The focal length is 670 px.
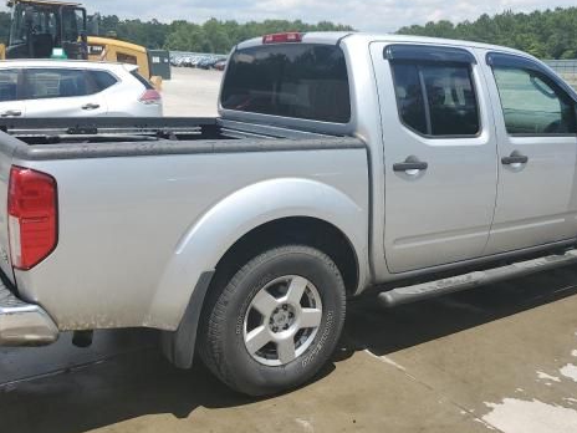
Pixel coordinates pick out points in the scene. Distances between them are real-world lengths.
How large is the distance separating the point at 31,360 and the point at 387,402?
2159 millimetres

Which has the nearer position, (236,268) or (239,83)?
(236,268)

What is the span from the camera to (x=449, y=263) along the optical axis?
4.41m

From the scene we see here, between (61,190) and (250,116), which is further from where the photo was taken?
(250,116)

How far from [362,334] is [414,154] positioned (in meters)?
1.37

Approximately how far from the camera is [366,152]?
3792 mm

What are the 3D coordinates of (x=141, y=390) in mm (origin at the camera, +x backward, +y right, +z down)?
(-3775, -824, 972)

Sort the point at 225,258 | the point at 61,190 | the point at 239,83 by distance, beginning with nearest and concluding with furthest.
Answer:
the point at 61,190 < the point at 225,258 < the point at 239,83

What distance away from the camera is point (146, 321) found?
3.25 meters

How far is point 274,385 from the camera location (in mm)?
3623

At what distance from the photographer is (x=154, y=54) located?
43888 mm

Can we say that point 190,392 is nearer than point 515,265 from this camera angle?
Yes

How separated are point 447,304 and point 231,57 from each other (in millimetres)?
2541

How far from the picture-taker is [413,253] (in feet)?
13.6

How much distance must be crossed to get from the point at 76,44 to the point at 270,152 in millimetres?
15134

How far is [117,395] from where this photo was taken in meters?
3.72

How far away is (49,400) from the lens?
144 inches

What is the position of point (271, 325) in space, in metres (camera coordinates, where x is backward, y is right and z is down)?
(-3.63, -0.09, 0.59)

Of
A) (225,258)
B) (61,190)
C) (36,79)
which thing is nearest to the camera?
(61,190)

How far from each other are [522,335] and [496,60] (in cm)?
191

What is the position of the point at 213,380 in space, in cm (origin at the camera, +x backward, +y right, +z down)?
(-391, -44, 95)

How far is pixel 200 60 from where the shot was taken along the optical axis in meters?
77.1

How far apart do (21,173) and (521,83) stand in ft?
11.4
